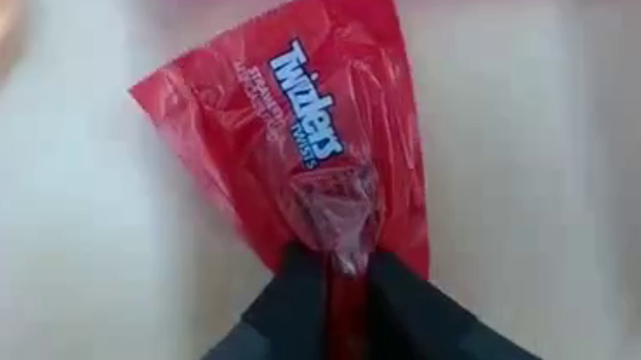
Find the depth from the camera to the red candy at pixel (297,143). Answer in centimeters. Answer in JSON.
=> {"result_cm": 10.1}
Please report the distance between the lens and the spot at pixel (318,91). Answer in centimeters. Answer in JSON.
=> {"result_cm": 10.2}
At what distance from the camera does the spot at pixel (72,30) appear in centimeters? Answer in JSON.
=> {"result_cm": 11.0}
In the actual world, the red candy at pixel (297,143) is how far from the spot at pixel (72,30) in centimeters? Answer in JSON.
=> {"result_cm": 5.2}
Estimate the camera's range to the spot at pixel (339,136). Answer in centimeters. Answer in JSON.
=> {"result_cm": 10.1}
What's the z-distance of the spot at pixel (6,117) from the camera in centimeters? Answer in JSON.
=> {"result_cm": 10.8}
